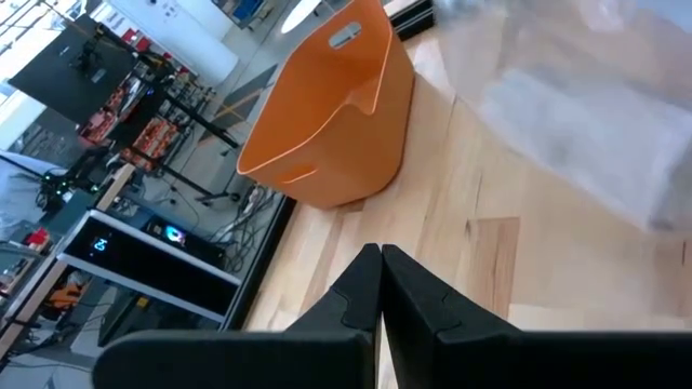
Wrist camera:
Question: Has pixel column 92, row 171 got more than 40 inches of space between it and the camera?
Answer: yep

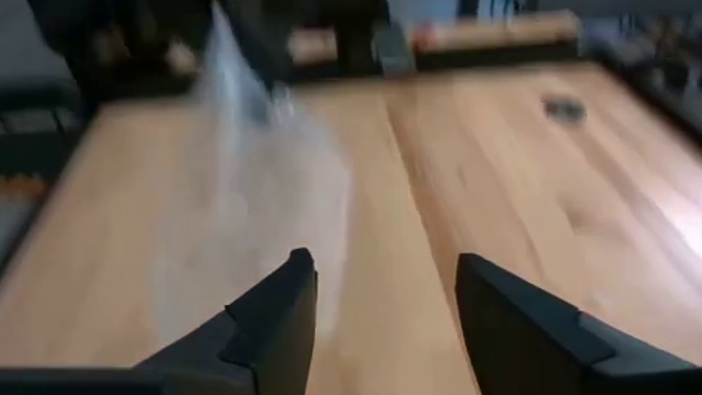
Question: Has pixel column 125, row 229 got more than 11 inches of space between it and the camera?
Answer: yep

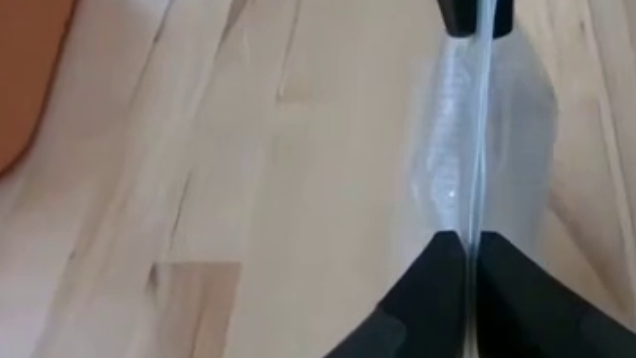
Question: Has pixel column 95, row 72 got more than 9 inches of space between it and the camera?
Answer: yep

